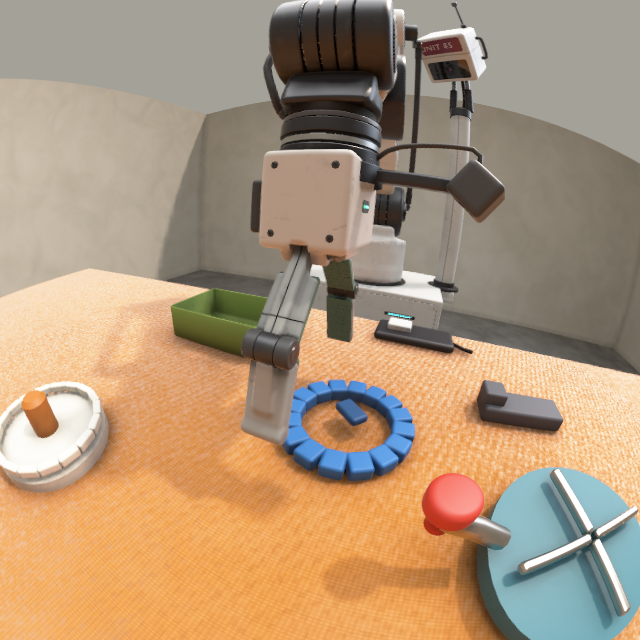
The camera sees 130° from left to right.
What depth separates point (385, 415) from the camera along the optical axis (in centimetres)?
24.1

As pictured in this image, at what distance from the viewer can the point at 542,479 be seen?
0.138 metres

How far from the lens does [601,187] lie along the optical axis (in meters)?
1.789

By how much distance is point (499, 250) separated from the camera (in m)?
2.557

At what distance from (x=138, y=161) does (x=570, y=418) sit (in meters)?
3.807

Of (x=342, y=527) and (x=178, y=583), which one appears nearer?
(x=178, y=583)

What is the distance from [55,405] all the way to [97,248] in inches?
122.67

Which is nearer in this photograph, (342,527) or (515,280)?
(342,527)

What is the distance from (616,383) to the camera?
28.2 cm

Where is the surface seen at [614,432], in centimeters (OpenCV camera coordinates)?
(35.5, 13.5, 18.7)

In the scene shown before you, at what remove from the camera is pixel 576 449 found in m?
0.180

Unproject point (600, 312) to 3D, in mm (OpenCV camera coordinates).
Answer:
(3397, -91, 2224)

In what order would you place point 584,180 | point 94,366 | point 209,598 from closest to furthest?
1. point 209,598
2. point 94,366
3. point 584,180

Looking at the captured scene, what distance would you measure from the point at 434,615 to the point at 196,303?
1.440 feet

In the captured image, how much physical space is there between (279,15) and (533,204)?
3.315 metres

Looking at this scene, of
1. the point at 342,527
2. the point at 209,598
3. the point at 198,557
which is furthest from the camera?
the point at 342,527

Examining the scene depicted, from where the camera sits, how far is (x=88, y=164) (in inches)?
73.61

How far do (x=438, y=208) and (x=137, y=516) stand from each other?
3166mm

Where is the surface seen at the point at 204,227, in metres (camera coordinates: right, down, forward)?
(-1.688, -1.352, 3.753)

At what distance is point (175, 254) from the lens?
3454mm

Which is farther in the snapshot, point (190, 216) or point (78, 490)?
point (190, 216)

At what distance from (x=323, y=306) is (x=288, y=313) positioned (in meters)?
0.538

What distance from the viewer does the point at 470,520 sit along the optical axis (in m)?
0.083
